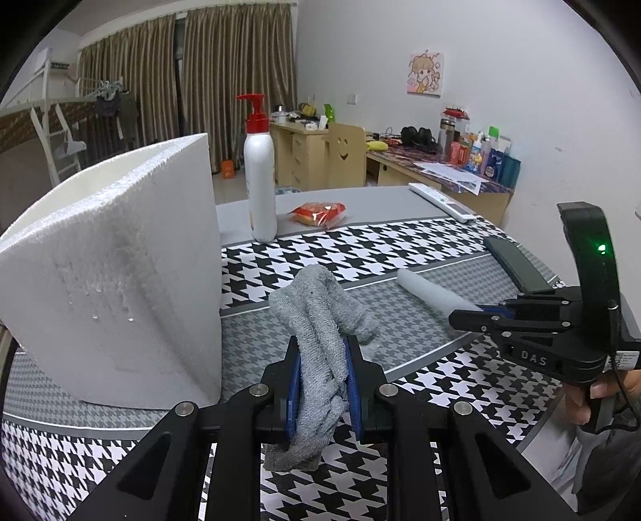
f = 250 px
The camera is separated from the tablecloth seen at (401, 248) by 33.7 cm.
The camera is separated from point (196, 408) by 6.6 cm.
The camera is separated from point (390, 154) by 90.7 cm.
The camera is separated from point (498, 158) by 81.6 cm.
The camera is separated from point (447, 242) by 36.2 cm.
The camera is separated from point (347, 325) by 12.4 cm.
